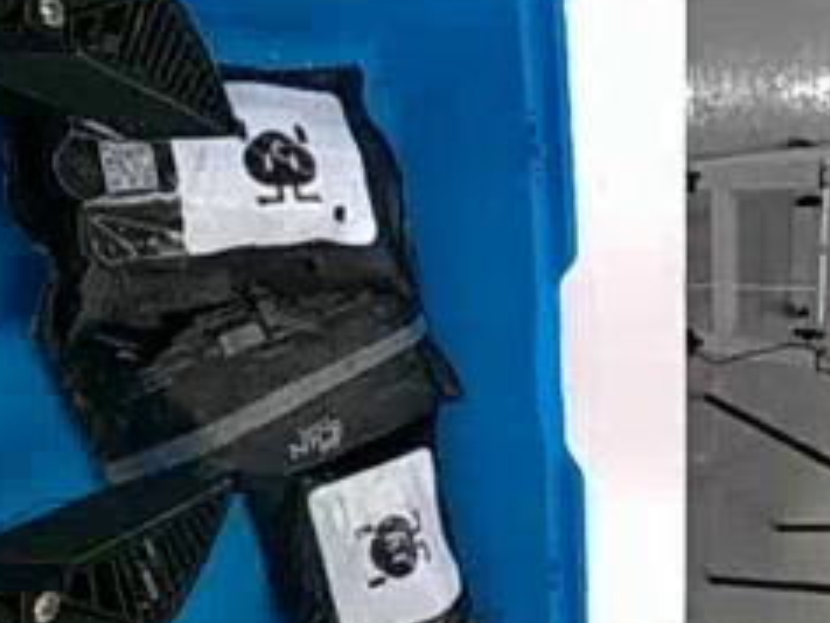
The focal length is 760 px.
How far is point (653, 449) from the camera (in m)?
0.478
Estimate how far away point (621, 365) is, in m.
0.445
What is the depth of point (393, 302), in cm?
29.6
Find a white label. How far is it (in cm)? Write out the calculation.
Location: (372, 512)
Endpoints: (323, 564), (442, 533)
Apparent size = sqrt((442 - 323)^2 + (564 - 533)^2) = 123 px
True size ≈ 4.9 cm
Distance from the camera = focal length * true size / apparent size = 760 * 4.9 / 123 = 30.3 cm
